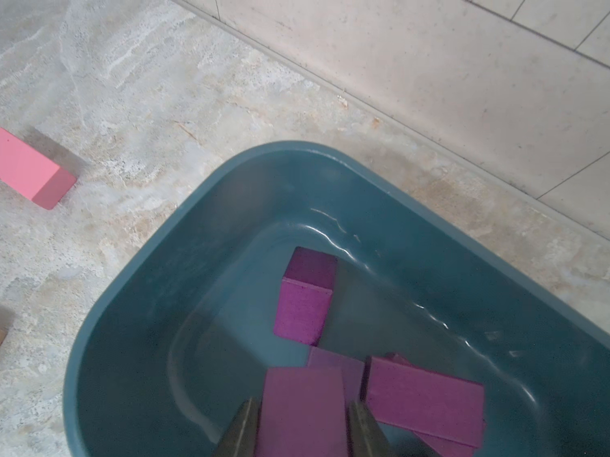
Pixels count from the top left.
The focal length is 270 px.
Input: Where is the storage bin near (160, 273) left-right relative to the gripper fingers, and how far?
Output: Just about 7.3 centimeters left.
Input: How far does the hand need to go straight ahead to be even with the storage bin?
Output: Around 5.2 centimeters to go.
Input: From the end effector's own viewpoint, up or down to point at the storage bin?
Output: Up from the camera's view.
Input: Depth reading at the purple brick?
Output: Its depth is about 7.1 centimeters.
